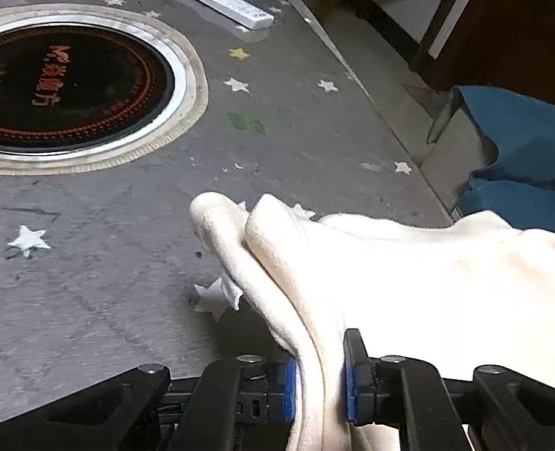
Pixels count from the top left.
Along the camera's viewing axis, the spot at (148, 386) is 8.9 cm out.
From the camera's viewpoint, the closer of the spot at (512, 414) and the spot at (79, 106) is the spot at (512, 414).
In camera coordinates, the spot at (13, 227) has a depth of 25.1 cm.
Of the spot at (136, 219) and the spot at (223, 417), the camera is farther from the spot at (136, 219).
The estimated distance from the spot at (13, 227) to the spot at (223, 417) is 23.7 cm.
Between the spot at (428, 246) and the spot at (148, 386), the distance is 13.0 cm.
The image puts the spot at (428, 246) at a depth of 18.0 cm.
